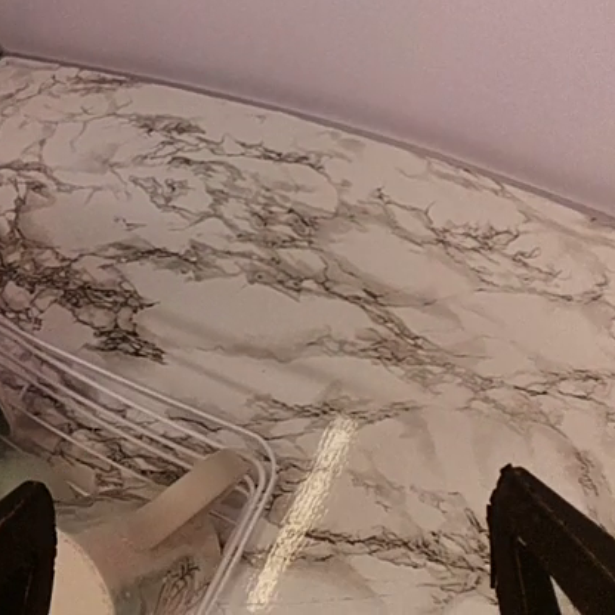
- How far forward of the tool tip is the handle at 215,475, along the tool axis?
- around 9.9 centimeters
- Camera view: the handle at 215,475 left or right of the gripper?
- left
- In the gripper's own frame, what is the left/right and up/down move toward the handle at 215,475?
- 2.5 centimeters to the left and 10.7 centimeters down
